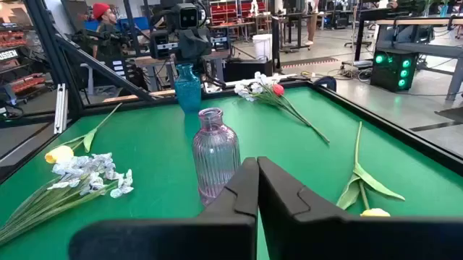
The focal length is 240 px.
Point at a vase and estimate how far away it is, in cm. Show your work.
Location: (215, 147)
Opposite edges: (193, 159), (239, 152)
Size in the image = sqrt((239 - 193)^2 + (159 - 152)^2) = 47 px
True size ≈ 5.4 cm
Distance = focal length * true size / size in the image = 240 * 5.4 / 47 = 27.6 cm
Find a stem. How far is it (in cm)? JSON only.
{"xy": [362, 188], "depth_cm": 31.0}
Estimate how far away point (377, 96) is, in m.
2.90
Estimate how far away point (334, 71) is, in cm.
387.2
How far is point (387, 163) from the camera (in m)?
0.37
